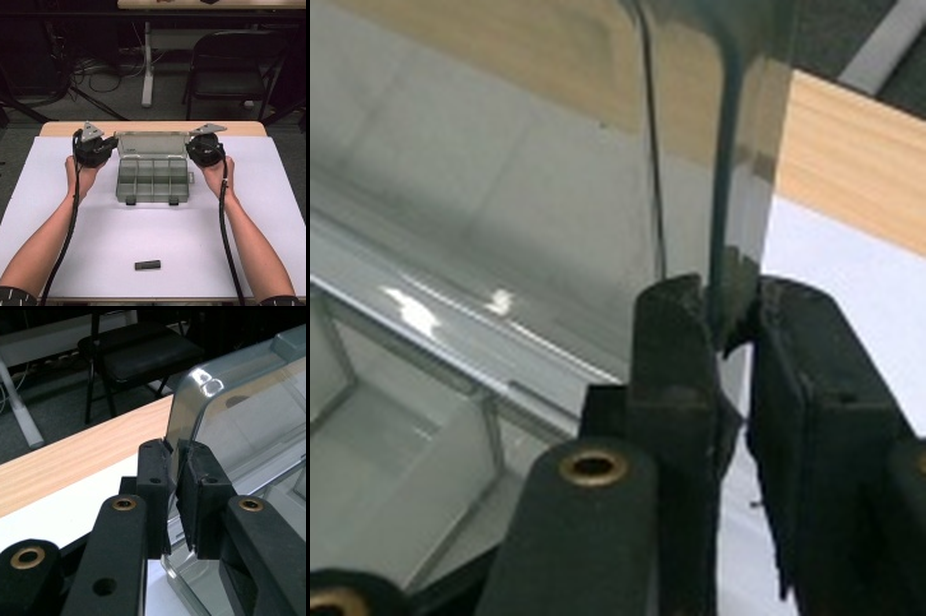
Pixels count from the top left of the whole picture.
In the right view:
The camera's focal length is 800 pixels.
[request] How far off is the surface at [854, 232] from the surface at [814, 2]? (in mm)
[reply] Roughly 1378 millimeters.
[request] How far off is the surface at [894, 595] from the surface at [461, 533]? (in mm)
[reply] Roughly 141 millimeters.
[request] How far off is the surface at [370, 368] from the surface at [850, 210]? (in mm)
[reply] Roughly 184 millimeters.
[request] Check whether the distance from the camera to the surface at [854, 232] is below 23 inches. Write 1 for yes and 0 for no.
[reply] 1
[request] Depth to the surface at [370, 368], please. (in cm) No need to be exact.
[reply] Roughly 21 centimeters.
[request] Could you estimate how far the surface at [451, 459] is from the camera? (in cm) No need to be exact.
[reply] Roughly 17 centimeters.
